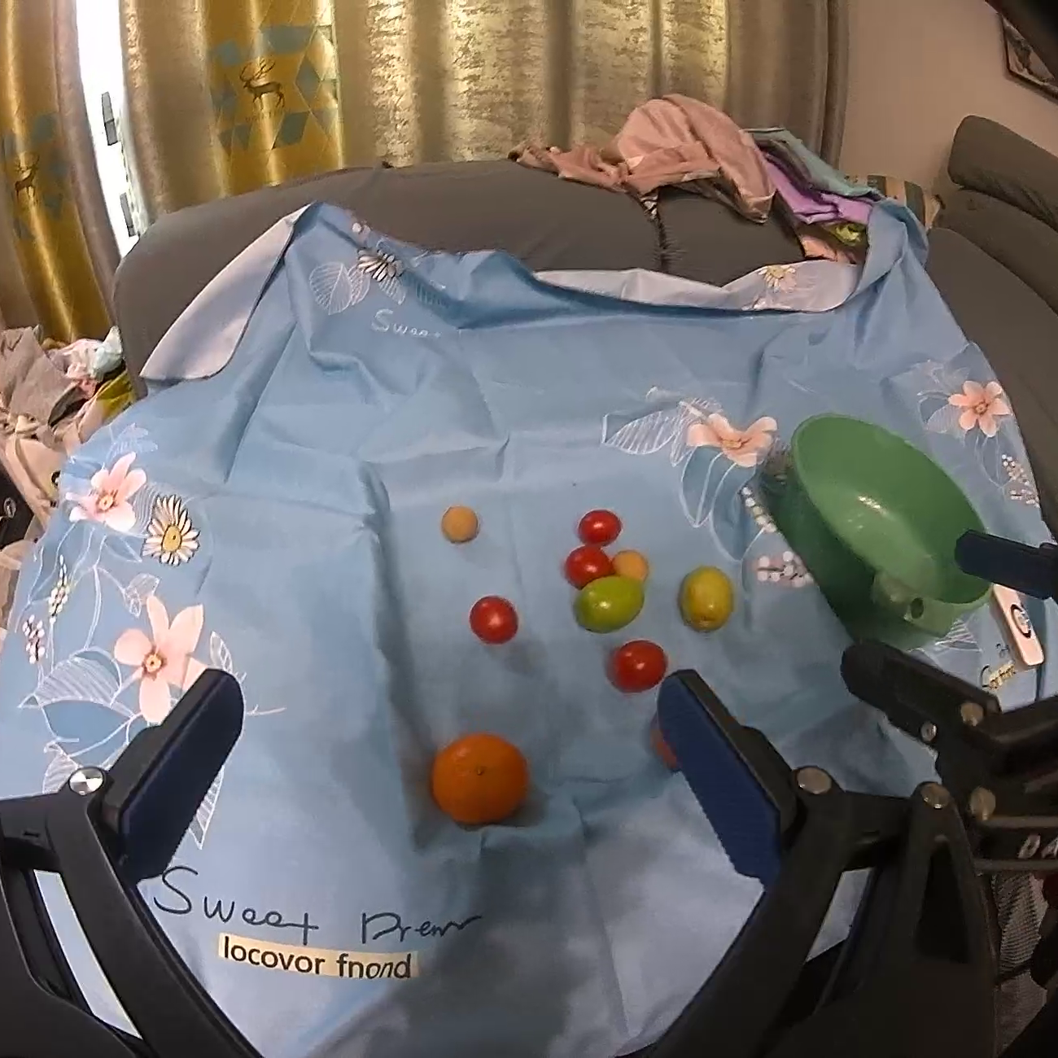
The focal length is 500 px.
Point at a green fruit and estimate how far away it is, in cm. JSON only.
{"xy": [606, 604], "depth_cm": 28.1}
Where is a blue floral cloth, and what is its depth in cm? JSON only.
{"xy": [353, 383], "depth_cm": 48.3}
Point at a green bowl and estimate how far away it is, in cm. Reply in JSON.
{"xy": [872, 516], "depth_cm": 33.3}
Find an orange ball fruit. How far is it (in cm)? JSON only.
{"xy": [479, 773], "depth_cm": 20.5}
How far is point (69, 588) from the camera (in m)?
0.31
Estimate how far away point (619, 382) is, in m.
0.48
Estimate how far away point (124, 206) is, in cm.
67.9
